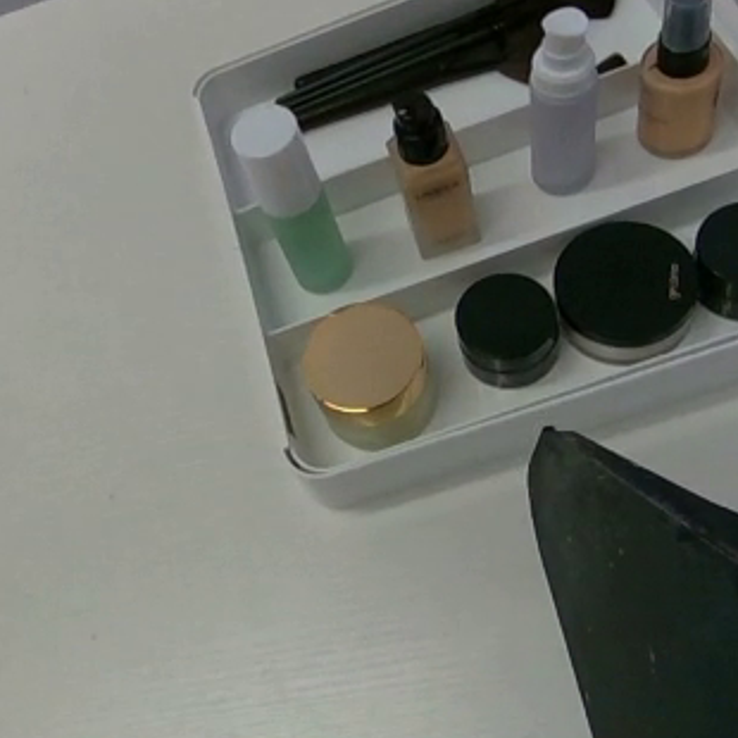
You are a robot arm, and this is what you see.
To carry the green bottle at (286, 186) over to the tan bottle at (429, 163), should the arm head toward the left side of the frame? no
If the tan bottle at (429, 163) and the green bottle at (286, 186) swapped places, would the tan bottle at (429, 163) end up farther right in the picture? no
